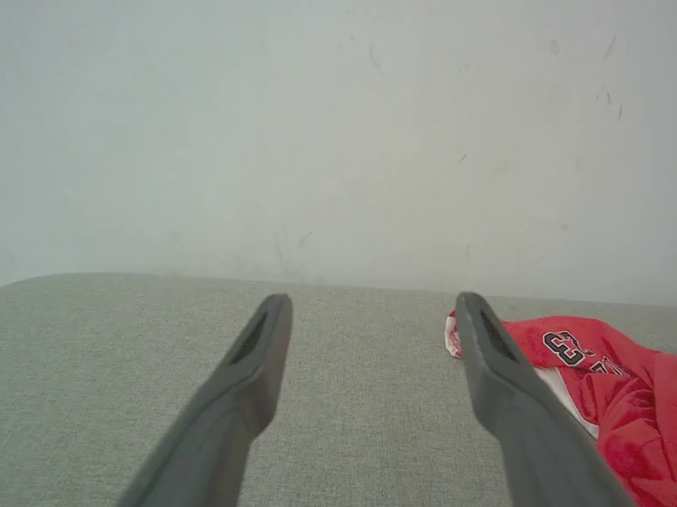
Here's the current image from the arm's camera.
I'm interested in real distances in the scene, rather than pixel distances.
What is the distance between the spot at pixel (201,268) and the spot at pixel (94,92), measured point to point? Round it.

roughly 26 cm

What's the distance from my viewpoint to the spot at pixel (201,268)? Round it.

roughly 65 cm

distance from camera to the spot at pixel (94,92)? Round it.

roughly 54 cm

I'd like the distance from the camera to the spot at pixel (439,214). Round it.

roughly 56 cm

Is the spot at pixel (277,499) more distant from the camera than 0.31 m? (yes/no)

no

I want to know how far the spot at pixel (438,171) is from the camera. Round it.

roughly 53 cm

